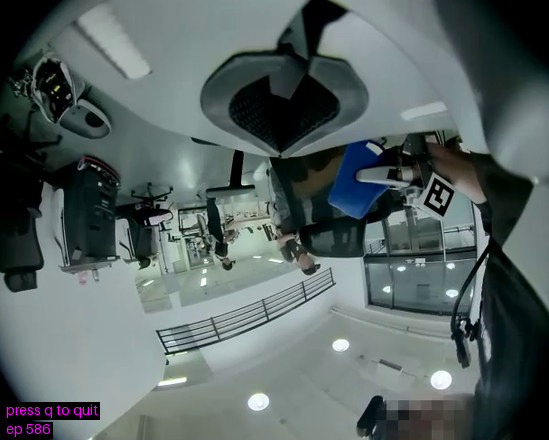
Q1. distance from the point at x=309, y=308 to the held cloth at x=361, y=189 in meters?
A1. Approx. 5.48 metres

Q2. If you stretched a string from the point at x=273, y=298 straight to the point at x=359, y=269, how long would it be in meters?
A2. Approx. 3.16 metres

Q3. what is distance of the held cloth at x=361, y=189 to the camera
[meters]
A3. Approx. 0.23 metres

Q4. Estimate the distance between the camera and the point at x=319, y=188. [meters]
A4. Approx. 0.57 metres

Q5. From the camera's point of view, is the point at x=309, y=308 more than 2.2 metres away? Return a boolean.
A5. True

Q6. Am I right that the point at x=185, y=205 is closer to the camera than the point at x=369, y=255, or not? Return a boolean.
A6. True

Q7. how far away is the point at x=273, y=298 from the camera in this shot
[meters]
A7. Approx. 3.91 metres

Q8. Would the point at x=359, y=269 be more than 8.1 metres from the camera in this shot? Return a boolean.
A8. False

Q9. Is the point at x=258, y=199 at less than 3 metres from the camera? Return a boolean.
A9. False

